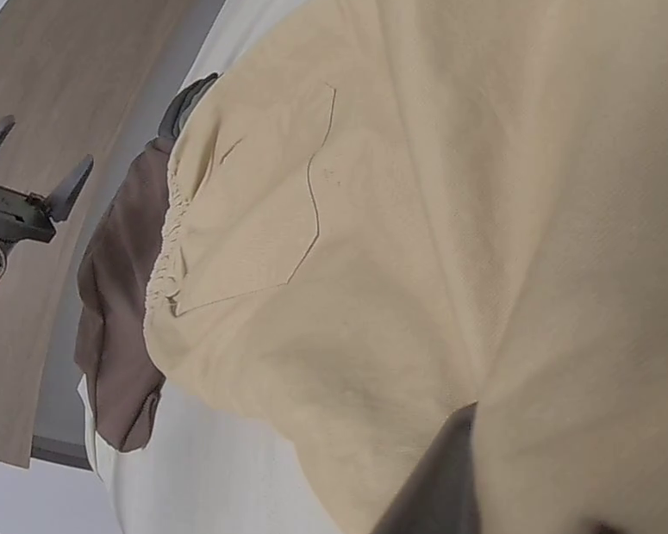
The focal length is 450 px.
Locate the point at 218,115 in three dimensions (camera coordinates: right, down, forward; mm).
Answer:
(-89, -106, 328)

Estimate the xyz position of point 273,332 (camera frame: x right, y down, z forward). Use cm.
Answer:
(-2.6, 2.8, 20.2)

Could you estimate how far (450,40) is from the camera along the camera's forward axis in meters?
0.130

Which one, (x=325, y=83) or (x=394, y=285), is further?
(x=325, y=83)

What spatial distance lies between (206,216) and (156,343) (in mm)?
87

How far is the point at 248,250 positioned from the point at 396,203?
0.099 meters

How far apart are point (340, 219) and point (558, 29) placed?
0.382ft

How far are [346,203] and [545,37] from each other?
0.106 meters

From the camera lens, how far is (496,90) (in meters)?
0.124

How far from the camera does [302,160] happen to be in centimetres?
23.2

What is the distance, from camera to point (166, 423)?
0.423 meters

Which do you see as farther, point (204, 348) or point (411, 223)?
point (204, 348)

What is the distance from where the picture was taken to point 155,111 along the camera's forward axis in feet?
3.484

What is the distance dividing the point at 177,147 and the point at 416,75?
28.0 centimetres

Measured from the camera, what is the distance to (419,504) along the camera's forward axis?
70 mm

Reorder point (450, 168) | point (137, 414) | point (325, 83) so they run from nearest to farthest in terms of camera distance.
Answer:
point (450, 168)
point (325, 83)
point (137, 414)

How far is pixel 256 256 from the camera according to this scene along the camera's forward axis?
232mm

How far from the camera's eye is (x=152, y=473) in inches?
17.09

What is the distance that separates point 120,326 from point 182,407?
0.167 meters

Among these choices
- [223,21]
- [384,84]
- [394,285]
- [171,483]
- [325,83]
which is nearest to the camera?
[394,285]

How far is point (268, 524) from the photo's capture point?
235 mm

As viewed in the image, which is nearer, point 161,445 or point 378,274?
point 378,274

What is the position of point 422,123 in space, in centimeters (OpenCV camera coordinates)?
(2.5, -4.2, 12.7)
